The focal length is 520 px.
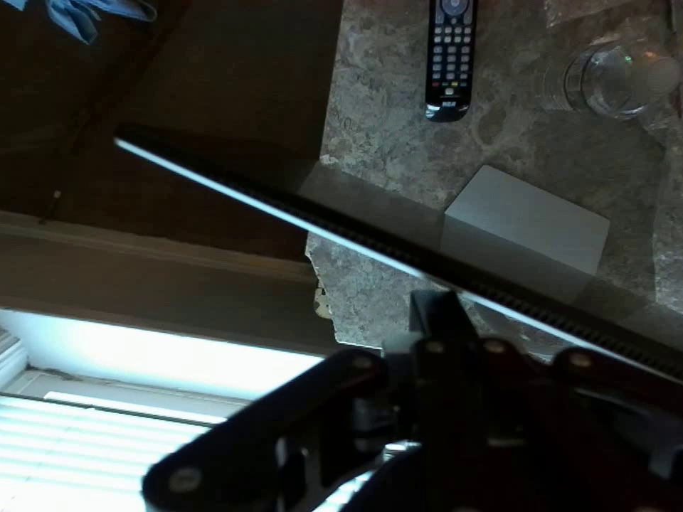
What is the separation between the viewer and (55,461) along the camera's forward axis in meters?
0.538

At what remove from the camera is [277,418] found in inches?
3.92

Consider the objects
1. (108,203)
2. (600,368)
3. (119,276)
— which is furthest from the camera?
(108,203)

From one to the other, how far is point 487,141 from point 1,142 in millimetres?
1075

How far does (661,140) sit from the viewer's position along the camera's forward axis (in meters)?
0.572

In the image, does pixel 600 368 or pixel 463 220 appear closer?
pixel 600 368

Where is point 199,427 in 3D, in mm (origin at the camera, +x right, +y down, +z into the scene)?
(-171, 206, 628)

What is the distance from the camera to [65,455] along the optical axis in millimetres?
546

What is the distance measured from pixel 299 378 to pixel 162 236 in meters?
1.165

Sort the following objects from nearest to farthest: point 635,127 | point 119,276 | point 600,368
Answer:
point 600,368 → point 635,127 → point 119,276

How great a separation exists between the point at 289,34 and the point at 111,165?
19.00 inches

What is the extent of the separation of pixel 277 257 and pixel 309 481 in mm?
1125

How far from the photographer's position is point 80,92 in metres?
1.109

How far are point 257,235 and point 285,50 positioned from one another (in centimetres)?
40.2

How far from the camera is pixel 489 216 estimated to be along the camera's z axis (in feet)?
1.967

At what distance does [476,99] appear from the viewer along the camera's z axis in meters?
0.573

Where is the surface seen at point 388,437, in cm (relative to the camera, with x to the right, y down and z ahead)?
(1.1, 4.3, 12.4)

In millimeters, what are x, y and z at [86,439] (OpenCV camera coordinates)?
(-280, 202, 574)

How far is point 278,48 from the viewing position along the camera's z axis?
107.2cm

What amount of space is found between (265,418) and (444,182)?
1.739 feet

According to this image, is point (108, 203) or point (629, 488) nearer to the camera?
point (629, 488)

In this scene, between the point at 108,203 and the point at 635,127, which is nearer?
the point at 635,127

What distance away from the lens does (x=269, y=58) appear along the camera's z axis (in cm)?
107.8
